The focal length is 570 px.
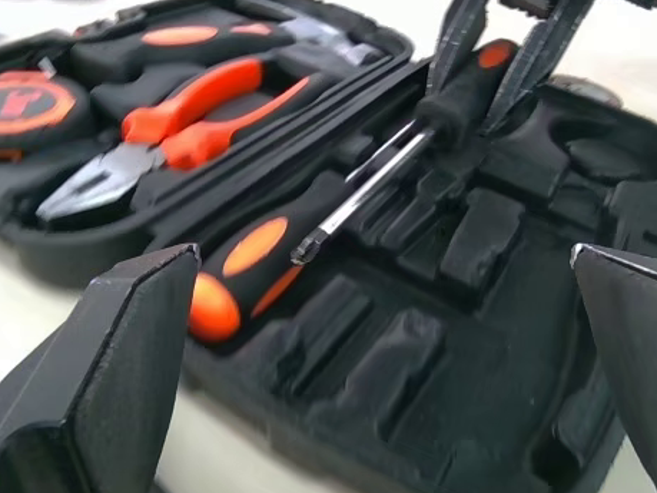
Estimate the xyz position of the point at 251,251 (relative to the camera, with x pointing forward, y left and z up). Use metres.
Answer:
(0.182, 0.025, -0.002)

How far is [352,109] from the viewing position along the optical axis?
9.86 inches

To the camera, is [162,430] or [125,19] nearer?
[162,430]

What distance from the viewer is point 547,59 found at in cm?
23.9

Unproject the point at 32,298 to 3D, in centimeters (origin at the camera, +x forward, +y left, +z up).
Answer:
(18.9, 9.9, -1.7)

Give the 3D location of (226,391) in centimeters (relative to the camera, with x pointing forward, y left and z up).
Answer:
(14.6, 2.6, -3.7)

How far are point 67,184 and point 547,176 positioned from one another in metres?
0.189

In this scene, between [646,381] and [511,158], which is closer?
[646,381]

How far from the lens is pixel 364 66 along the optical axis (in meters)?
0.297

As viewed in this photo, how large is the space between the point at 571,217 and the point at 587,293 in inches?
5.51

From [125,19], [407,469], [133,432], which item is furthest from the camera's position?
[125,19]

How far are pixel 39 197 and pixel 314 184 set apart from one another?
0.313 ft

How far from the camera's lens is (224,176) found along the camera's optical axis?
205 mm

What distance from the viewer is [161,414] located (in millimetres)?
83

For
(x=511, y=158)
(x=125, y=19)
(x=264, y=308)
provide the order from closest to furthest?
(x=264, y=308) < (x=511, y=158) < (x=125, y=19)

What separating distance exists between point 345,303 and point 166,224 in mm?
63

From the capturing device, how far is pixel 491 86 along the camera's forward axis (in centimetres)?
24.7

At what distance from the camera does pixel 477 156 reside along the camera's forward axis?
241mm

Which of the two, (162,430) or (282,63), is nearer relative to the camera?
(162,430)

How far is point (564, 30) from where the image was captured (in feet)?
0.773

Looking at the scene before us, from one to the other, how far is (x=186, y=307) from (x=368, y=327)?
8.5 cm

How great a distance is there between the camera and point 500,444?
15.2 cm

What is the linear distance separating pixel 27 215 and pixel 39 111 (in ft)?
0.191
